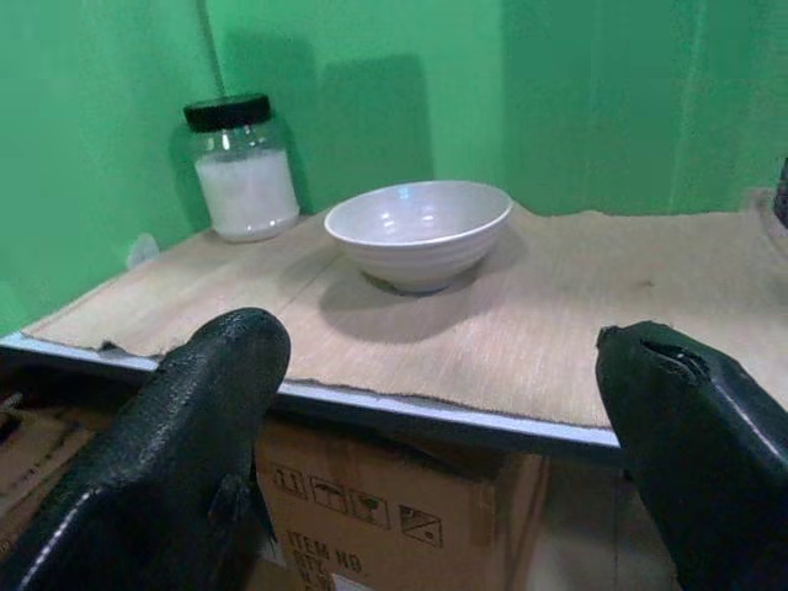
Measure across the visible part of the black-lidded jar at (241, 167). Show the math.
Actual size ~ 9.9 cm
Opposite edges: (200, 177), (287, 157)
Apparent size = sqrt((287 - 200)**2 + (177 - 157)**2) = 89 px
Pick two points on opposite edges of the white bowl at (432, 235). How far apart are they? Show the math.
Actual size ~ 12.0 cm
Opposite edges: (336, 241), (501, 232)
Apparent size = sqrt((501 - 336)**2 + (241 - 232)**2) = 165 px
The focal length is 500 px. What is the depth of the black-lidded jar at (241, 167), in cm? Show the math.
Depth = focal length * actual size / apparent size = 500 * 9.9 / 89 = 55.6 cm
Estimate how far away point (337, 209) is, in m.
0.44
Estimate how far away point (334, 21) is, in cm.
52.0
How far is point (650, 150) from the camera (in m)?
0.47
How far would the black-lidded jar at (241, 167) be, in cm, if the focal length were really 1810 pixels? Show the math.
Depth = focal length * actual size / apparent size = 1810 * 9.9 / 89 = 201.3 cm
